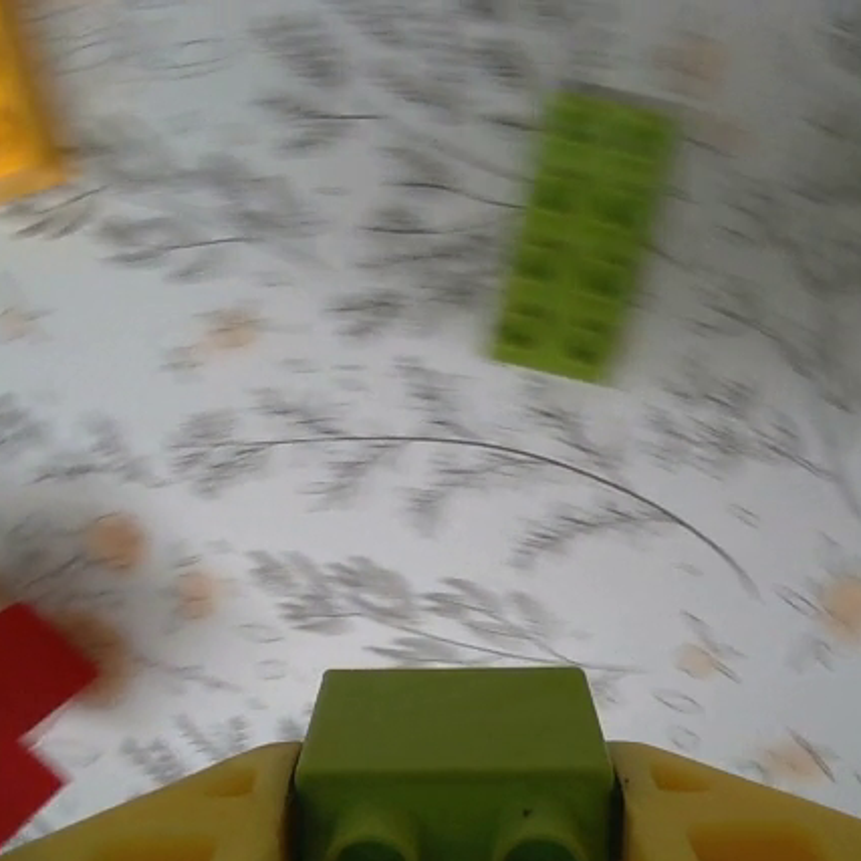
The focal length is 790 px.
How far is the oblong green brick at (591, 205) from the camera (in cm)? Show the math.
Actual span ≈ 6.7 cm
Edge pixels: (550, 371), (619, 97)
Apparent span = √((619 − 550)² + (371 − 97)²) = 283 px
Distance from the camera = focal length × actual span ÷ apparent span = 790 × 6.7 ÷ 283 = 18.7 cm
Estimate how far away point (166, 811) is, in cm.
7.4
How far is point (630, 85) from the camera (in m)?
0.188
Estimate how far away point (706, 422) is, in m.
0.201
